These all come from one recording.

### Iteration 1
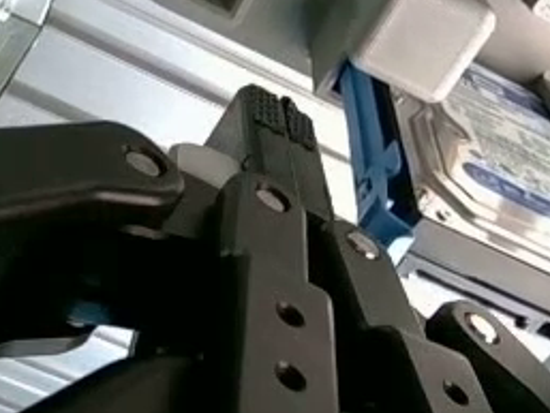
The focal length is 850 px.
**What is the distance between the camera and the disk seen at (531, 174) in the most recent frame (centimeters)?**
28.9 cm.


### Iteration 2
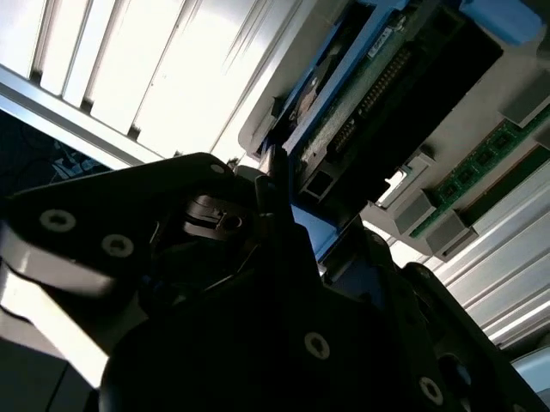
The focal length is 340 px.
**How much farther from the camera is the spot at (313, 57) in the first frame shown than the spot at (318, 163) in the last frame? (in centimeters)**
24.4 cm.

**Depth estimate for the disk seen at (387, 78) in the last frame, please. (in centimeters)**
9.7 cm.


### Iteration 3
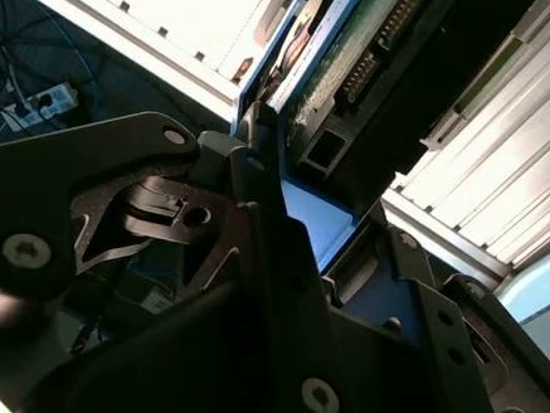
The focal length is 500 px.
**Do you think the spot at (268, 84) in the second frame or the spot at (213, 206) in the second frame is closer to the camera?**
The spot at (213, 206) in the second frame.

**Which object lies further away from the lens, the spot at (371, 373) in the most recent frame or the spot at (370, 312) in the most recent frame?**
The spot at (370, 312) in the most recent frame.

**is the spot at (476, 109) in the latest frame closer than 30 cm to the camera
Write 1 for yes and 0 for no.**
0

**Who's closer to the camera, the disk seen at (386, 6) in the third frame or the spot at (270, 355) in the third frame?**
The spot at (270, 355) in the third frame.

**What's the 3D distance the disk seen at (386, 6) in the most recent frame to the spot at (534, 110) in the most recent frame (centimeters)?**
39.8 cm.

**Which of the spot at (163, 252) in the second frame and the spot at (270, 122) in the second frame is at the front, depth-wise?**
The spot at (163, 252) in the second frame.

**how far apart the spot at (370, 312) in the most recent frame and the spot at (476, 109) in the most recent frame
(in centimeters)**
39.5 cm.

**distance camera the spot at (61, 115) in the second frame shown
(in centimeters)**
26.7 cm.

